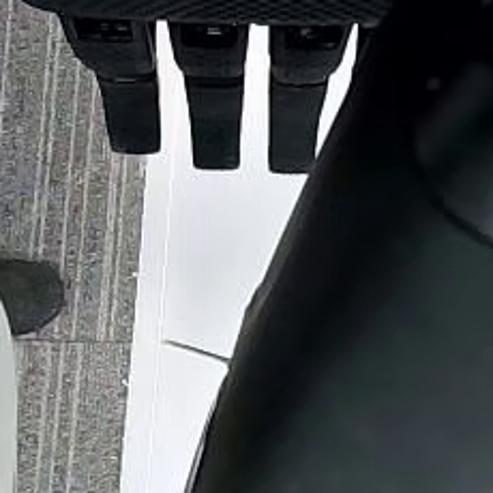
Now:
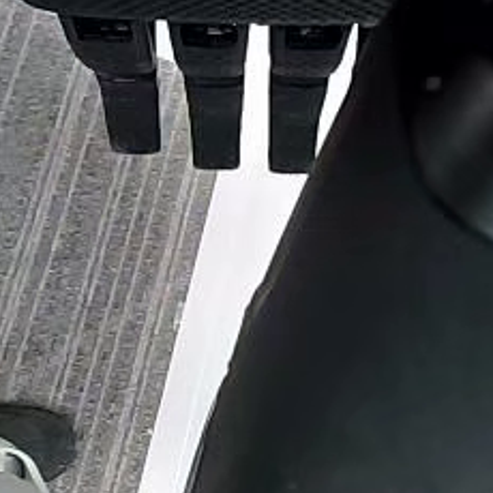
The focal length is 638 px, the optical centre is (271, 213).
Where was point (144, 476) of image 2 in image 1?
[136, 320]
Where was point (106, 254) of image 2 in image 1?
[57, 108]
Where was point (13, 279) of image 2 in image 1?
out of view
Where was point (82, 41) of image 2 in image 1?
on the gripper
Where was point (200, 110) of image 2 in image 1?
on the gripper
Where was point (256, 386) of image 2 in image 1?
on the gripper
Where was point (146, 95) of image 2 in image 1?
on the gripper
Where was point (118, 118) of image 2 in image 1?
on the gripper
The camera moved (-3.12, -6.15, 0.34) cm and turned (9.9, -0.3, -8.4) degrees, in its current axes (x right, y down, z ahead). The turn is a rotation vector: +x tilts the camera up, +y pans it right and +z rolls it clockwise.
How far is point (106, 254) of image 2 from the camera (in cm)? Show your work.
Same point in image 1: (57, 108)
Lens distortion: small
Without the rotation = (57, 108) rotated by (-9.9, 0.3, 8.4) degrees = (74, 190)
Shift in y = 190 - 254 = -64 px
Pixels from centre = 190 - 213 = -23 px
Depth = (focal length * move down - pixels from centre * move ahead) / shift = (638 * (-6.15) - (-23) * 0.34) / (-64) = (-3923.7 - (-7.82)) / (-64) = -3915.88 / (-64) = 61.2 cm
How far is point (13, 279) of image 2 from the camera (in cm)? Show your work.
Same point in image 1: out of view, so can't triangulate
Depth ~ 57.5 cm
